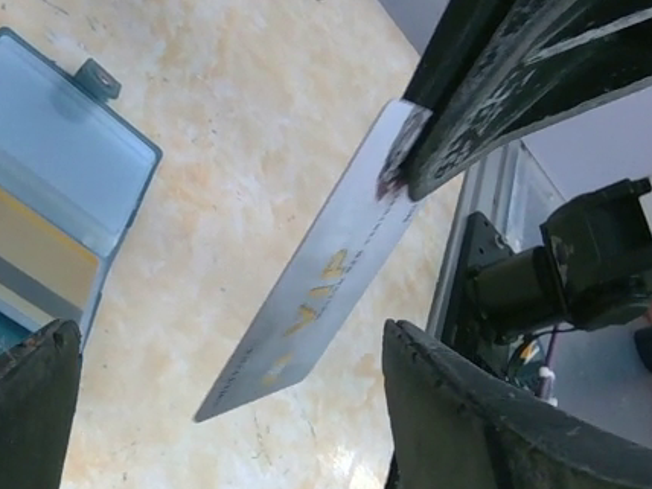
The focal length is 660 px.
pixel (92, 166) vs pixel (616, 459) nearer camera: Pixel (616, 459).
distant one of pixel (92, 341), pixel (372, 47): Pixel (372, 47).
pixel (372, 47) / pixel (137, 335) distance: 41 centimeters.
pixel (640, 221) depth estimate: 47 centimeters.
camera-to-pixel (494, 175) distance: 71 centimeters.
